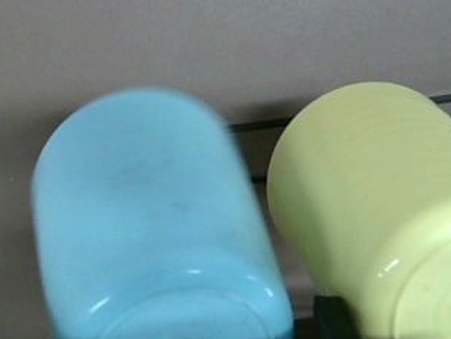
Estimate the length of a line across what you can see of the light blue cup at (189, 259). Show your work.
True span ≈ 6.2 cm
Opposite edges: (42, 282), (270, 247)
Span in the image = √((270 - 42)² + (282 - 247)²) = 231 px
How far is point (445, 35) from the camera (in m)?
0.29
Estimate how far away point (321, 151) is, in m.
0.18
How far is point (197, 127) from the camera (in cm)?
19.0
